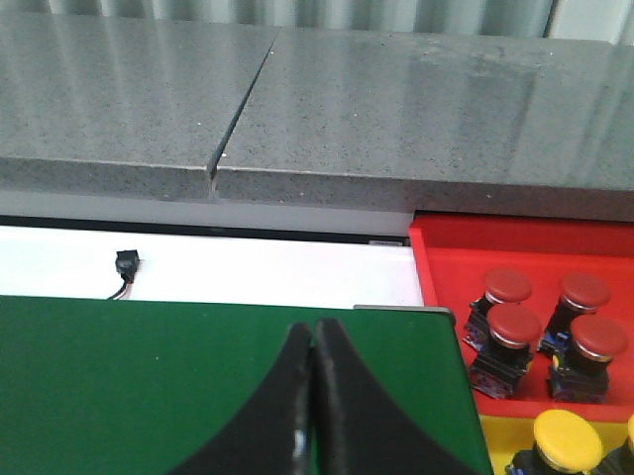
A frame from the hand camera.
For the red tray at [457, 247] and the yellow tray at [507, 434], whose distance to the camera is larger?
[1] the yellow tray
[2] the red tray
2

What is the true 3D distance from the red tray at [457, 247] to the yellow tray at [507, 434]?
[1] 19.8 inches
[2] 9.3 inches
2

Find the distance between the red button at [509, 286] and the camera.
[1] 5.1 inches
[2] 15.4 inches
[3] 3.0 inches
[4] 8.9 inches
2

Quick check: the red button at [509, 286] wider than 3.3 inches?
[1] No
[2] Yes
1

